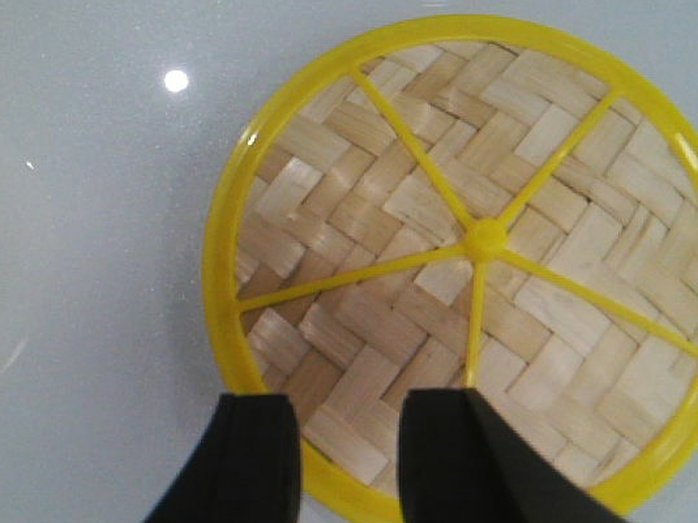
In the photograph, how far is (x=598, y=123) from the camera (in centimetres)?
26.4

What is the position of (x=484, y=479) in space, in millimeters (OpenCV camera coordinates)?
(18, 30, 88)

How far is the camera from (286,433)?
9.8 centimetres

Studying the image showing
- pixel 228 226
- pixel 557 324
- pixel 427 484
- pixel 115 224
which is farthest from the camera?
pixel 115 224

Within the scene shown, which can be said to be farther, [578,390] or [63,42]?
[63,42]

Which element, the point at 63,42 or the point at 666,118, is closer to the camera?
the point at 666,118

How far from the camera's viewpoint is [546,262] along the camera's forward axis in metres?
0.24

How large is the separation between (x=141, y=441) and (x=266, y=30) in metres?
0.19

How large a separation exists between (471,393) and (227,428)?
41 mm

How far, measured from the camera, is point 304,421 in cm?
24.1

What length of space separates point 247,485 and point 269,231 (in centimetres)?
17.7

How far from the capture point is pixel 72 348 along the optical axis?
0.27 meters

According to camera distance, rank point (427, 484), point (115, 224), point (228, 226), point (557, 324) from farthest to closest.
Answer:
point (115, 224) > point (228, 226) > point (557, 324) > point (427, 484)

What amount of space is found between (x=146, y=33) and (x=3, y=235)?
0.11 metres

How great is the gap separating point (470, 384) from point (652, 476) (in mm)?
79

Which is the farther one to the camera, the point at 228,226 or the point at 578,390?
the point at 228,226

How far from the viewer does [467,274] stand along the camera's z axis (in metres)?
0.24

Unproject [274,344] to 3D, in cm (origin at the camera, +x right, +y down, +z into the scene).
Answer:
(-2.9, 3.2, 24.6)

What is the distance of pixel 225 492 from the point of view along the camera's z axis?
0.08m

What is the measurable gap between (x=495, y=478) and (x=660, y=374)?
0.620 ft

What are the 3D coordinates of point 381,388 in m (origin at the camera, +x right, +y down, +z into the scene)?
(0.012, 0.047, 0.237)

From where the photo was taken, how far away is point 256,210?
0.26 metres

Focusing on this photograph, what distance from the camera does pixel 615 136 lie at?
26.4cm
